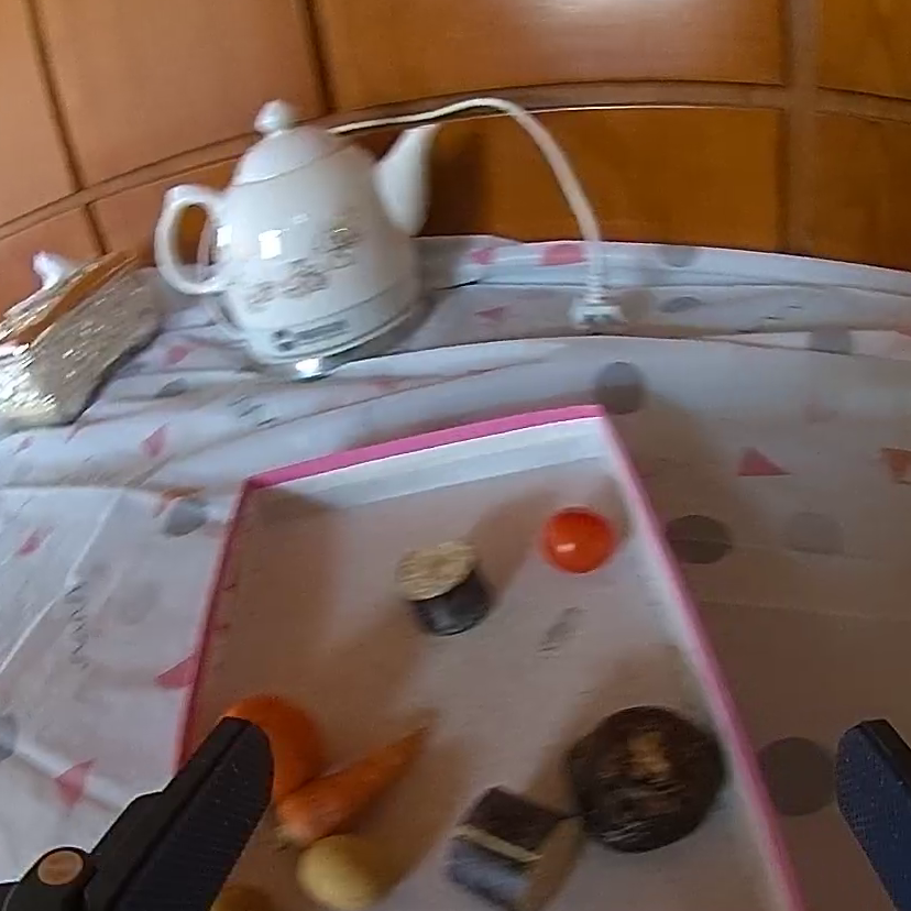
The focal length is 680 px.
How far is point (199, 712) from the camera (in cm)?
22.7
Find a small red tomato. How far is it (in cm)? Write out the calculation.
Location: (579, 538)
Opposite edges: (542, 540), (614, 540)
Size in pixels = 614 - 542 = 72 px
Actual size: about 2.9 cm
Distance = focal length * actual size / size in pixels = 680 * 2.9 / 72 = 27.4 cm
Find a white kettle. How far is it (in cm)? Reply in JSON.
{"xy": [310, 265], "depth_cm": 41.2}
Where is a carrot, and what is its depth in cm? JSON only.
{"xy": [316, 812], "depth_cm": 19.7}
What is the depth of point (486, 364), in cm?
39.7
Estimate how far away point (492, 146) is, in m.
0.482
